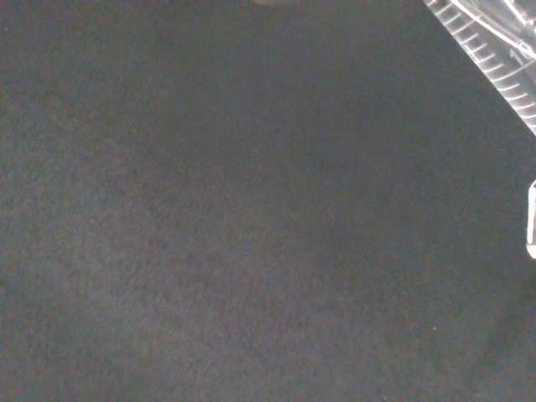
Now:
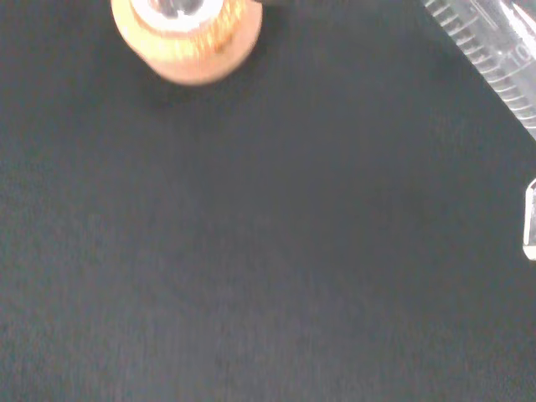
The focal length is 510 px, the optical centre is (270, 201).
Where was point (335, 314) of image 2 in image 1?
[313, 218]
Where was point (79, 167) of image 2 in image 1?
[37, 40]
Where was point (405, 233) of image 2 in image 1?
[392, 140]
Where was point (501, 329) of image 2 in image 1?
[473, 240]
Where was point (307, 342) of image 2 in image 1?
[283, 244]
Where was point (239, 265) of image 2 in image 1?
[216, 163]
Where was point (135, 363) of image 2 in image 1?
[101, 256]
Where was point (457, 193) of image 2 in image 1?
[449, 102]
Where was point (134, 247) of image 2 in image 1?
[100, 136]
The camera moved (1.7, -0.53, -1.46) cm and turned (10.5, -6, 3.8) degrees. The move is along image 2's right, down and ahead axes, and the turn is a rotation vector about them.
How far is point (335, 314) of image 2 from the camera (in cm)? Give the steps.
In image 1: (313, 218)
Lens distortion: small
Corrected for the turn = (313, 218) rotated by (-10.5, 6, -3.8) degrees = (373, 309)
Parallax in x = 373 - 335 = 38 px
Pixels from centre = 373 - 270 = 103 px
Depth = (focal length * move right - pixels from centre * move ahead) / parallax = (510 * 1.7 - 103 * (-1.46)) / 38 = (867 - (-150.38)) / 38 = 1017.38 / 38 = 26.8 cm
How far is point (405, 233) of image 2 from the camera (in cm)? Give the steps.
In image 1: (392, 140)
Lens distortion: small
Corrected for the turn = (392, 140) rotated by (-10.5, 6, -3.8) degrees = (448, 223)
Parallax in x = 448 - 405 = 43 px
Pixels from centre = 448 - 270 = 178 px
Depth = (focal length * move right - pixels from centre * move ahead) / parallax = (510 * 1.7 - 178 * (-1.46)) / 43 = (867 - (-259.88)) / 43 = 1126.88 / 43 = 26.2 cm
